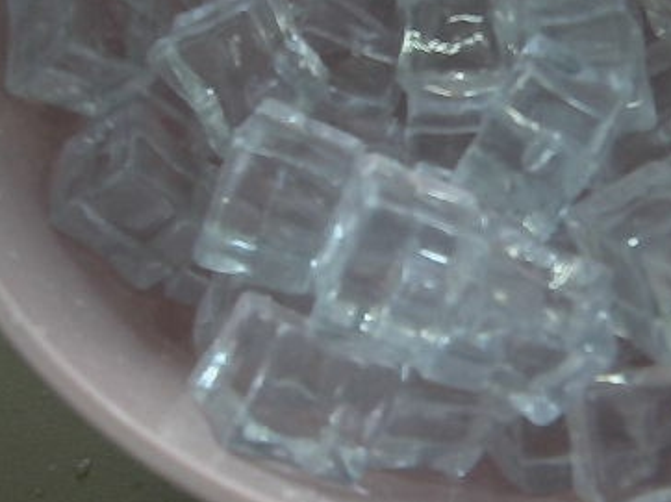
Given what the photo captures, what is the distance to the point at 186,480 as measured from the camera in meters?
0.124

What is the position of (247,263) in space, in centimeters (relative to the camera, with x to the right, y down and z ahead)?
(-1.7, 0.2, 16.6)

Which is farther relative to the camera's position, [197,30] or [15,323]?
[197,30]

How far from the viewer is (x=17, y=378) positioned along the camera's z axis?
0.694ft

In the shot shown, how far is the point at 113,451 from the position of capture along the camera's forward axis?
0.203 m

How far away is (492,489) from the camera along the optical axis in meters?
0.139

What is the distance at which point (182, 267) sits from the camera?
7.00 inches

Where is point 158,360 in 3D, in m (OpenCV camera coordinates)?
(-0.031, 0.019, 0.156)

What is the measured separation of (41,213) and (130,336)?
32mm

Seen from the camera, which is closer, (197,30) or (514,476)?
(514,476)

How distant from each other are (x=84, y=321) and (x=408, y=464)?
0.060 meters

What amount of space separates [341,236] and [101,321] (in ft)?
0.149

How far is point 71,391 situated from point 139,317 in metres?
0.035

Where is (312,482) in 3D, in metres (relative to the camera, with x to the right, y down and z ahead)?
(-0.003, 0.035, 0.134)

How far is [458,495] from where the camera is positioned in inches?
5.37

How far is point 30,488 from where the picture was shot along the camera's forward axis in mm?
203

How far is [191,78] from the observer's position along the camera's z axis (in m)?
0.183

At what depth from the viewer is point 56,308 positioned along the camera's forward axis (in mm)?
148

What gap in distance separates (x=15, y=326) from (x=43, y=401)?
78 mm
